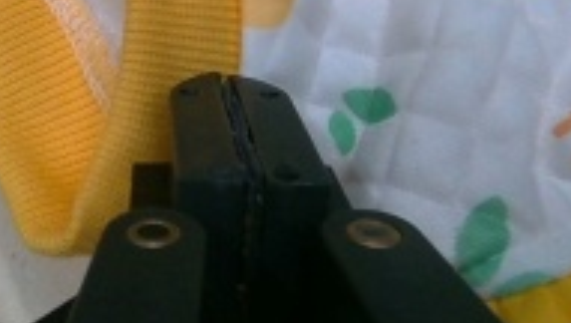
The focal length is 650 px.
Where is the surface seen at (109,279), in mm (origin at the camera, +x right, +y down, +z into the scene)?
(-17, 11, 62)

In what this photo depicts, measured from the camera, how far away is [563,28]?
0.366 ft

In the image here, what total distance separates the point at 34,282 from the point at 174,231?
0.200 ft

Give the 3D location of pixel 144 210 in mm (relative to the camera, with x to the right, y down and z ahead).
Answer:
(-16, 5, 72)

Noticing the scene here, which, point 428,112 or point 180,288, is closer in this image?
point 180,288

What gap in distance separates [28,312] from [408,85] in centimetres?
7.8

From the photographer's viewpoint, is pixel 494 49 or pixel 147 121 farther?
pixel 494 49

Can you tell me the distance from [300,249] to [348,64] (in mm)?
32

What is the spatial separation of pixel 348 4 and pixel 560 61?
1.35 inches

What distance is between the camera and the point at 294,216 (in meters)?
0.074

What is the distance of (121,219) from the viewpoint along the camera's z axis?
0.070 meters

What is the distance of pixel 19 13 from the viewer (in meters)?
0.092

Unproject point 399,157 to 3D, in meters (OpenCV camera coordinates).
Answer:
(0.015, -0.001, 0.093)

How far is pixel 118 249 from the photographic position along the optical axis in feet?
0.216

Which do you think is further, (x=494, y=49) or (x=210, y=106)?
(x=494, y=49)

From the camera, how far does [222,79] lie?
9.2 cm

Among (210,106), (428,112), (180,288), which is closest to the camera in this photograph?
(180,288)

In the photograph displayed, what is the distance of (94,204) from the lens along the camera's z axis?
8.8cm

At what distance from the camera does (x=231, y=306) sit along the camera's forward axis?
80 mm

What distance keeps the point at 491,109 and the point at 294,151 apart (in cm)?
4.3

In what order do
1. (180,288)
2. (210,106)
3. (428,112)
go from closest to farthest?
(180,288), (210,106), (428,112)

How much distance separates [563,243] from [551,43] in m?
0.034

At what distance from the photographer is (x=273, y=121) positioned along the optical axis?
0.275 ft
